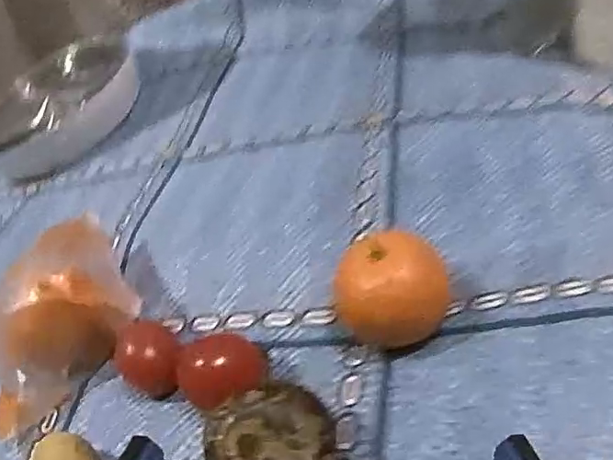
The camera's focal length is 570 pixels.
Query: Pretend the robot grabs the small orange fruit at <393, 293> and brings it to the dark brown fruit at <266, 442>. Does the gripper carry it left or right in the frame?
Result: left
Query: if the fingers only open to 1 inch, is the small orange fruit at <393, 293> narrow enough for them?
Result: no
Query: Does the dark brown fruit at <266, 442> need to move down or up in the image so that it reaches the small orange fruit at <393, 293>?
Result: up
